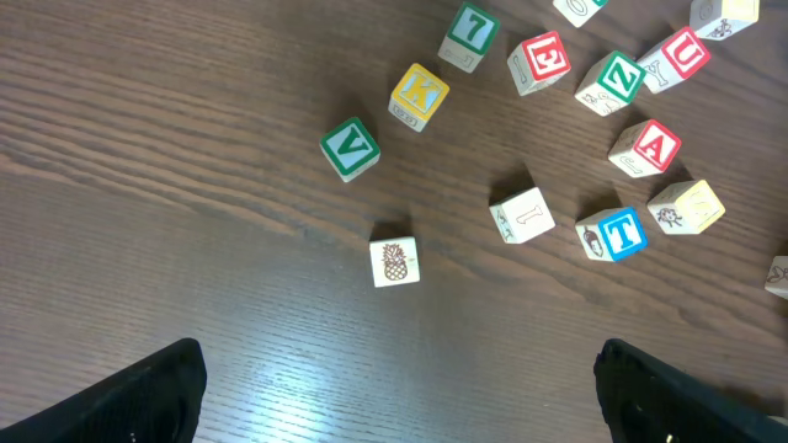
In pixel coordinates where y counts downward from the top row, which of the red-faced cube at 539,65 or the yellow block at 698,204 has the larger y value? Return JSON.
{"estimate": "the yellow block"}
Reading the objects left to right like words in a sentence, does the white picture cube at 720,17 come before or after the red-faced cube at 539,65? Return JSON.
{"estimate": "after"}
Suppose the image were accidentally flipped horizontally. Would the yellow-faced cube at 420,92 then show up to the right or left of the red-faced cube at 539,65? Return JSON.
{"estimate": "right"}
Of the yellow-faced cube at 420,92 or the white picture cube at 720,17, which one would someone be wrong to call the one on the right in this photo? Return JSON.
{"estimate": "the yellow-faced cube"}
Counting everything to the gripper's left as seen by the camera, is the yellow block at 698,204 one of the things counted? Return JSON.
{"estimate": "no"}
